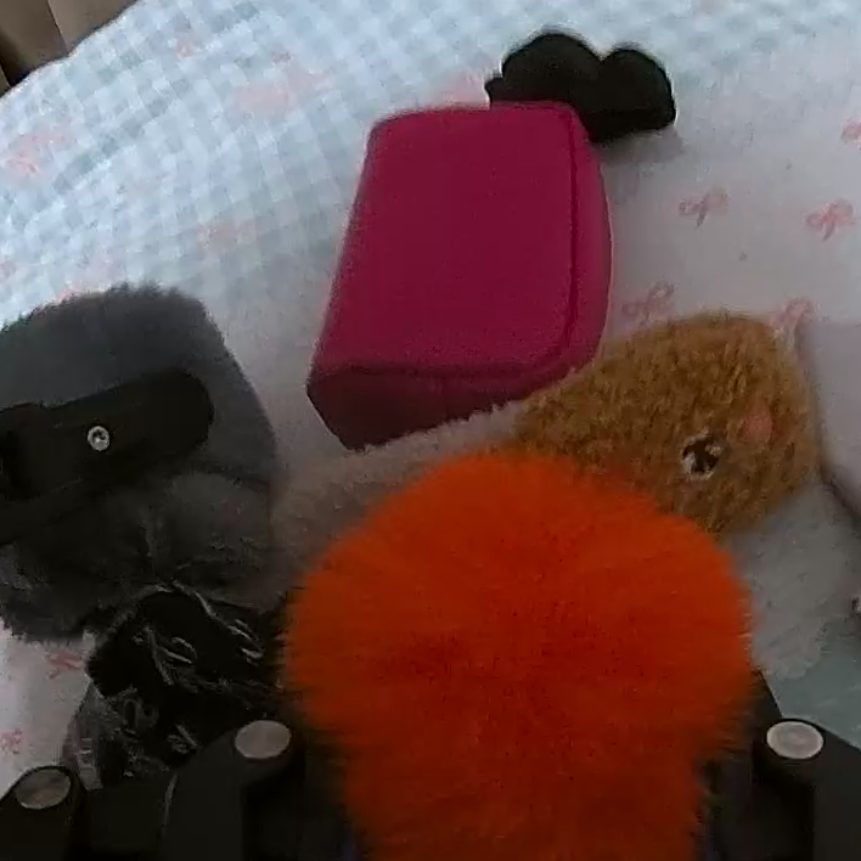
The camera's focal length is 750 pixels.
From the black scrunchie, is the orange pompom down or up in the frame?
Down.
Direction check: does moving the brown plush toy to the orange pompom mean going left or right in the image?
Left.
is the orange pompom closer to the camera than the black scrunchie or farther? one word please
Closer.
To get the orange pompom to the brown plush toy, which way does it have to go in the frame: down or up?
Up.
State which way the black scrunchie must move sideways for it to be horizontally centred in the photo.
Left.
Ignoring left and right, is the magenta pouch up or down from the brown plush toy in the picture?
Up.
